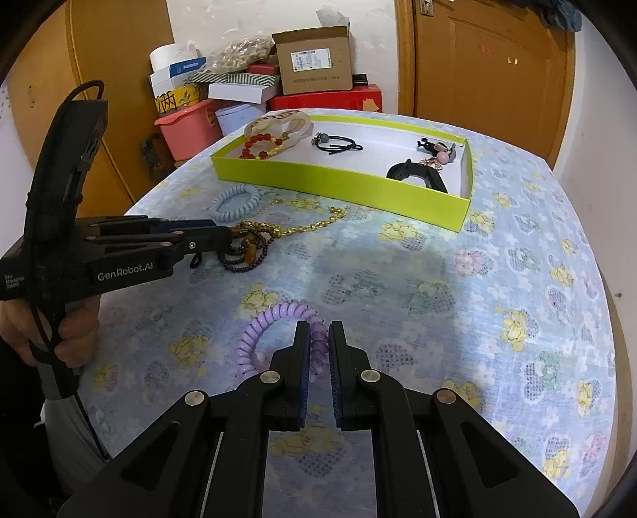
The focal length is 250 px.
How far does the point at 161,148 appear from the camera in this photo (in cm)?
74.5

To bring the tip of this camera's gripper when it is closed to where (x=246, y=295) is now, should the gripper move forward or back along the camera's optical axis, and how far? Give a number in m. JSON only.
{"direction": "forward", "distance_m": 0.031}

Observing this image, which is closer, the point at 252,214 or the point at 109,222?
the point at 109,222

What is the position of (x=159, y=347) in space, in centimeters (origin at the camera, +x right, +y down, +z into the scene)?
(-11.0, 5.6, 13.9)

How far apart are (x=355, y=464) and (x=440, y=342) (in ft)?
0.270

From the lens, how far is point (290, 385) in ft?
0.229

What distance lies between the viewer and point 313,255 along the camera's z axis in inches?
6.97

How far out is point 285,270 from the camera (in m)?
0.171

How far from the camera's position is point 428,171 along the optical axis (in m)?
0.207

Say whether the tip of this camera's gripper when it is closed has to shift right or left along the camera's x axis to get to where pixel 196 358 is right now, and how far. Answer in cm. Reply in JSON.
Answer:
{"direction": "left", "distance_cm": 7.7}

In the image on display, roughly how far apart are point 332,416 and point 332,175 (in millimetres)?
178

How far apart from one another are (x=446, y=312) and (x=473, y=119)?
1.072 metres

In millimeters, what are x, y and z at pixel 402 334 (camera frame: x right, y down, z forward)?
(49, 39, 131)

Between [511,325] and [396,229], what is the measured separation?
0.115m

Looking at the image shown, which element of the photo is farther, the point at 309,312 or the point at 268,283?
the point at 268,283

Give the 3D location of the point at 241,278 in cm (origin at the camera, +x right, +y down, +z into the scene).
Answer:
(-5.4, 0.8, 17.0)

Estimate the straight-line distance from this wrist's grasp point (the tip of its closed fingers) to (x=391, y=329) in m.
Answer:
0.042

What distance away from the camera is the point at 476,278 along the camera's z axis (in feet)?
0.485

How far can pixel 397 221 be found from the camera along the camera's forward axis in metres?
0.191

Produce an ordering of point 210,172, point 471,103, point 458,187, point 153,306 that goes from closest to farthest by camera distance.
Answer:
point 153,306
point 458,187
point 210,172
point 471,103

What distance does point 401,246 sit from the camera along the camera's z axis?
0.174 m

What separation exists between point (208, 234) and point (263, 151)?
175mm

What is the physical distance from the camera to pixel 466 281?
0.147 metres

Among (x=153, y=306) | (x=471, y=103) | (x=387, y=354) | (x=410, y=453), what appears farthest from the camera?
(x=471, y=103)

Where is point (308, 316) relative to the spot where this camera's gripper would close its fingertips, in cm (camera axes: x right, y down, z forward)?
(-0.6, -0.9, 0.6)

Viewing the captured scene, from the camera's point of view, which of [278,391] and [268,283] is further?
[268,283]

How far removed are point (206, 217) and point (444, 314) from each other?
0.226 meters
